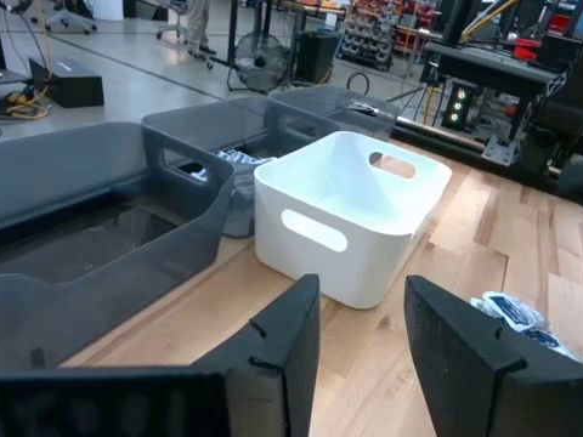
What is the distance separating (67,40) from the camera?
3.912m

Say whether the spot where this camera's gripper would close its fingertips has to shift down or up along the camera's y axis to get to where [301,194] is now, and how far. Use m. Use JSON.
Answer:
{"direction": "up", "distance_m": 0.044}

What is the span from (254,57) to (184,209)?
3.433 meters

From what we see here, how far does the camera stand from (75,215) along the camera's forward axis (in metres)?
0.364

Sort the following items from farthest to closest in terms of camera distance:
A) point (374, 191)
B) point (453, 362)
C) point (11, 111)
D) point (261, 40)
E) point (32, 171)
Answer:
point (261, 40) → point (11, 111) → point (374, 191) → point (32, 171) → point (453, 362)

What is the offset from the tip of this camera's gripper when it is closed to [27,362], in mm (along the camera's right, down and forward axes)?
(-165, 59, 120)

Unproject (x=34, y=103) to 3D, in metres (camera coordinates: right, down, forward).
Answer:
(-1.623, -0.729, 2.651)

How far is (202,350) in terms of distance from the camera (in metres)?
0.267

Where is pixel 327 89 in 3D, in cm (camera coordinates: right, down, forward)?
(6.6, -23.3, 70.8)

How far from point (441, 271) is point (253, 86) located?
3.427 meters

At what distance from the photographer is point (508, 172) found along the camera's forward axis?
63.4 cm

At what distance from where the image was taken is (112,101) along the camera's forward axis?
2814mm

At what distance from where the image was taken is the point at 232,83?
11.682 feet

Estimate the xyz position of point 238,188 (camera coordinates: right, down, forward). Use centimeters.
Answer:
(-4.5, -2.6, 34.6)

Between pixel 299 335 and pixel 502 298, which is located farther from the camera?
pixel 502 298

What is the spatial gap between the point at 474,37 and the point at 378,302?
1.091 meters

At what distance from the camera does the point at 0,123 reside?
2.371 metres

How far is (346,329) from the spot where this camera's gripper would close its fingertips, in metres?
0.203

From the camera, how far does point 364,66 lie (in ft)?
14.135

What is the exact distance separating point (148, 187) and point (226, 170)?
0.366 feet

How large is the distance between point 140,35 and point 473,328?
5.239 meters

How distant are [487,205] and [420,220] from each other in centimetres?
27.3

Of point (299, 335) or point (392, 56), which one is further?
point (392, 56)

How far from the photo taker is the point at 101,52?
12.400ft

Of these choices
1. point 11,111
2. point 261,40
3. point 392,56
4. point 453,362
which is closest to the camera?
point 453,362

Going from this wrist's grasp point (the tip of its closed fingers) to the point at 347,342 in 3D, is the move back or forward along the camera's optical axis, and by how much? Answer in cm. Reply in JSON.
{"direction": "forward", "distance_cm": 18.1}

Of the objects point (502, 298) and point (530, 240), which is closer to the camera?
point (502, 298)
